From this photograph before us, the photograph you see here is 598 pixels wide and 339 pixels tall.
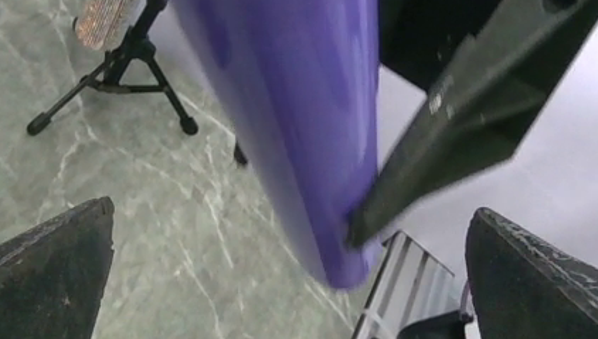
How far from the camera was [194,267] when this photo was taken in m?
0.560

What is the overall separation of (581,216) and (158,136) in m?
0.478

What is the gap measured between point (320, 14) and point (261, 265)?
1.752 feet

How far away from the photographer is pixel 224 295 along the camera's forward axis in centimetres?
56.0

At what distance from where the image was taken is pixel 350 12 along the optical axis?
9.7 cm

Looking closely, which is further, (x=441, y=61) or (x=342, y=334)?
(x=342, y=334)

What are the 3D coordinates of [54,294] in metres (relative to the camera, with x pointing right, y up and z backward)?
(-0.046, -0.023, -0.117)

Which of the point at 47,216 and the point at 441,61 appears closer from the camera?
the point at 441,61

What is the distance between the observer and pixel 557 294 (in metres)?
0.093

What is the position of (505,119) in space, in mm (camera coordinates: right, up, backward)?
(61, 15, -178)

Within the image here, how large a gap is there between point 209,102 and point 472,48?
1.957 ft

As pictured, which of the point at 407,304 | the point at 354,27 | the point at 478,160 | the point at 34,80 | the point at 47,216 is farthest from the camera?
the point at 407,304

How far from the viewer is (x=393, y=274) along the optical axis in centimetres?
72.0

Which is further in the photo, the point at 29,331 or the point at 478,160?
the point at 478,160

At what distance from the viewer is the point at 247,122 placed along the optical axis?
0.119 meters

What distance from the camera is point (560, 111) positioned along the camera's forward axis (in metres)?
0.643

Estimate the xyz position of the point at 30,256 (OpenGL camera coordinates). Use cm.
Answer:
(-4.7, -1.5, -10.8)

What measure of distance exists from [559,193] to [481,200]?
8.8 centimetres

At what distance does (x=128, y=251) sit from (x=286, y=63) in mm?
461

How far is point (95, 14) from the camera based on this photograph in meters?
0.485

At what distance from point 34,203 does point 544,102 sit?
43.5 cm

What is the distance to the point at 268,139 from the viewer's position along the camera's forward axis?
4.79 inches

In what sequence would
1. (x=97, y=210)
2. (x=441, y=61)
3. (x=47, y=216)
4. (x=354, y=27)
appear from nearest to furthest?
(x=354, y=27) → (x=97, y=210) → (x=441, y=61) → (x=47, y=216)
